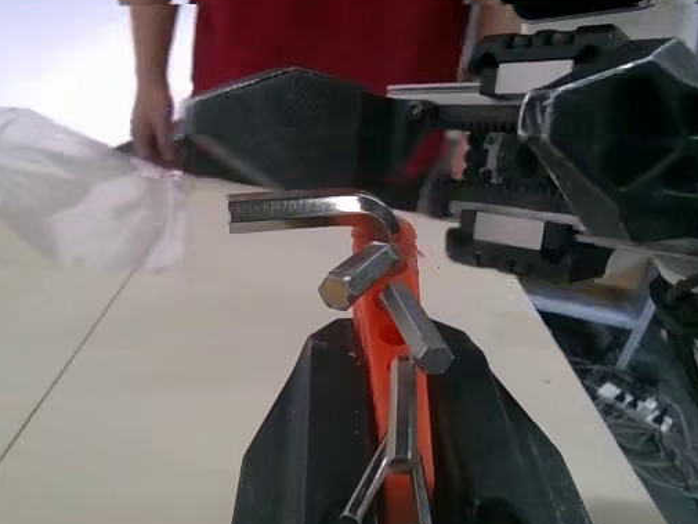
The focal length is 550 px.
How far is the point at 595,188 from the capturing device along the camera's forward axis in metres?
0.09

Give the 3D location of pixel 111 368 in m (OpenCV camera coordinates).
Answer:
(-0.153, 0.069, 0.342)

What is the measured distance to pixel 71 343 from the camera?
355 mm

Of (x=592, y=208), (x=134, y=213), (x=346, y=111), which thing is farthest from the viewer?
(x=134, y=213)

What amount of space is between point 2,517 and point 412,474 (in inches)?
10.24

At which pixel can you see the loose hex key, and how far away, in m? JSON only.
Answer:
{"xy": [310, 210], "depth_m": 0.081}

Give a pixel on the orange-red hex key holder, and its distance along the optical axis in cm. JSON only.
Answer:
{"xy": [380, 328], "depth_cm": 7.4}

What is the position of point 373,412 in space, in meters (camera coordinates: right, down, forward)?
(0.003, 0.019, 0.068)

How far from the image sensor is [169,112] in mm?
743

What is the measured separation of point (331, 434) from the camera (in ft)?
0.21

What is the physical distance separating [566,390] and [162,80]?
2.065 feet

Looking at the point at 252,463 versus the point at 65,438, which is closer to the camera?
the point at 252,463

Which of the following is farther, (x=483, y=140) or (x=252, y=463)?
(x=483, y=140)

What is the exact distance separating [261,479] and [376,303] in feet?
0.09

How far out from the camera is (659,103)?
89mm

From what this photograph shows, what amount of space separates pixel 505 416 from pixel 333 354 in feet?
0.08

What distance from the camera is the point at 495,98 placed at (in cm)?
13.0

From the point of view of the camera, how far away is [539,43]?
12.9cm

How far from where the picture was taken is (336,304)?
70 mm
